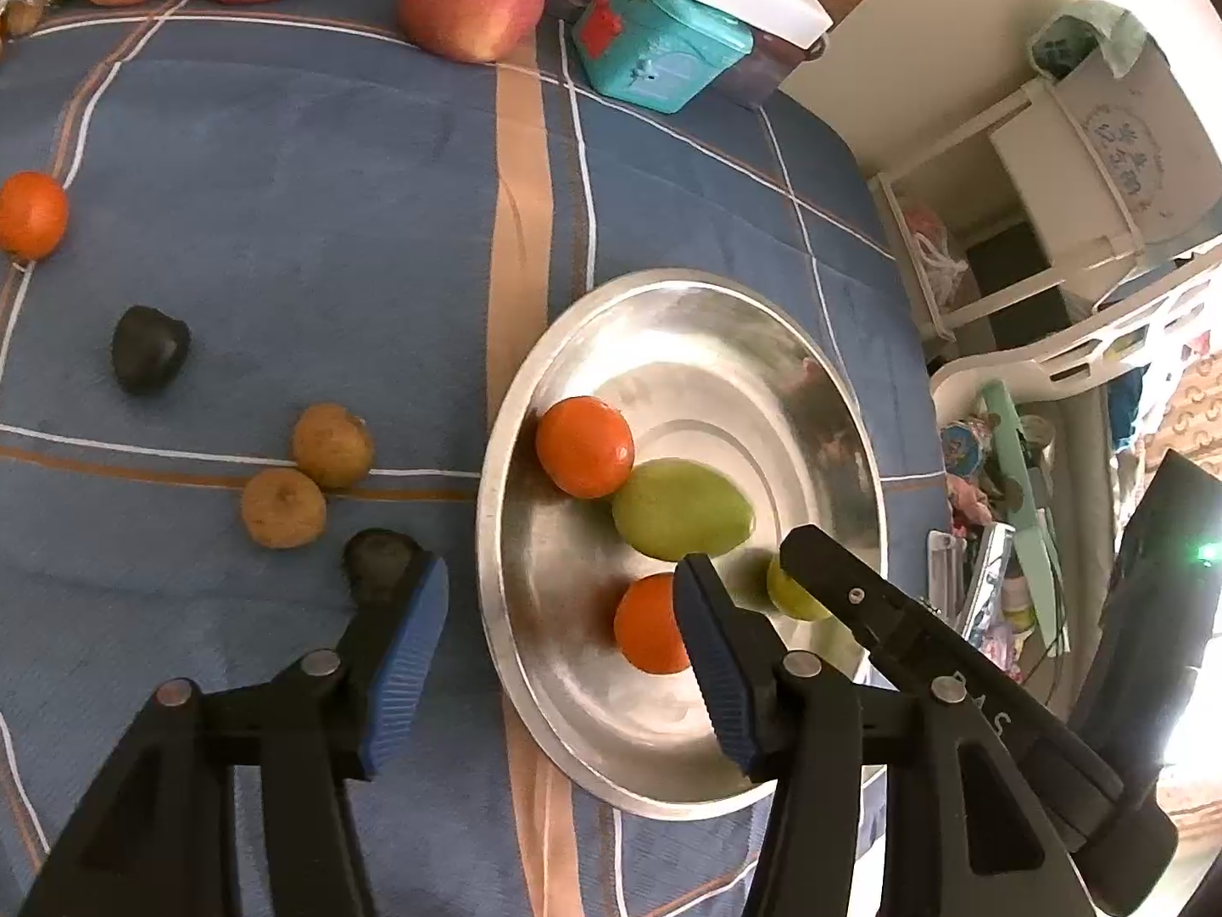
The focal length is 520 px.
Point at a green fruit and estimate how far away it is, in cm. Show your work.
Pixel: (675, 507)
Edge pixels: (613, 517), (745, 499)
Size in the image = sqrt((745 - 613)^2 + (517 - 499)^2) = 133 px
Physical size ≈ 5.1 cm
Depth = focal length * physical size / size in the image = 520 * 5.1 / 133 = 19.9 cm
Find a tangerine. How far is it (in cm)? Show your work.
Pixel: (586, 450)
Edge pixels: (584, 396), (584, 498)
Size in the image = 498 - 396 = 102 px
Physical size ≈ 3.6 cm
Depth = focal length * physical size / size in the image = 520 * 3.6 / 102 = 18.4 cm
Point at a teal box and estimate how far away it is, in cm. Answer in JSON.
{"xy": [652, 47], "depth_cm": 23.6}
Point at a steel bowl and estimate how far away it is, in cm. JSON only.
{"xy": [713, 377], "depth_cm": 25.1}
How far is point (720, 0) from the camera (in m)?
0.21
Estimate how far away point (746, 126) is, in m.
0.35
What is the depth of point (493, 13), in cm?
19.5
